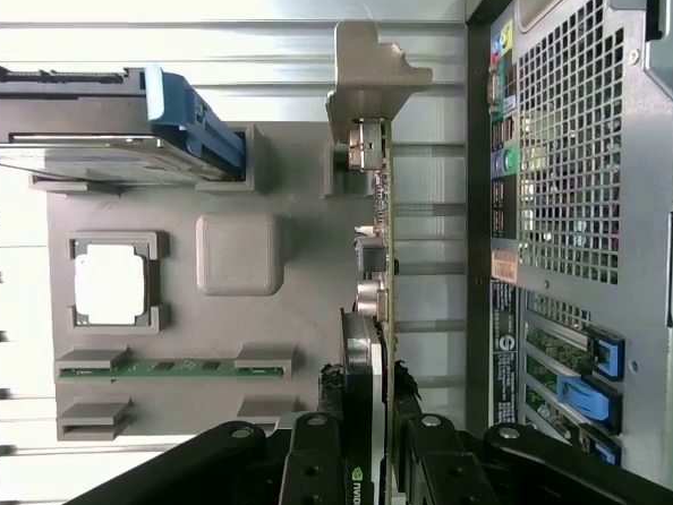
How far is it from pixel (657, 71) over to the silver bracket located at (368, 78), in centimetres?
About 10.1 centimetres
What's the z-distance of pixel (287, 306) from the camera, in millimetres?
About 296 millimetres
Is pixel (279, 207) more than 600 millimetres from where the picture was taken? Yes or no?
No
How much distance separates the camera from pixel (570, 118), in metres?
About 0.189 metres
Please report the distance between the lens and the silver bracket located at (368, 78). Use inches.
About 4.4 inches
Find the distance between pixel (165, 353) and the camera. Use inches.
About 11.6 inches
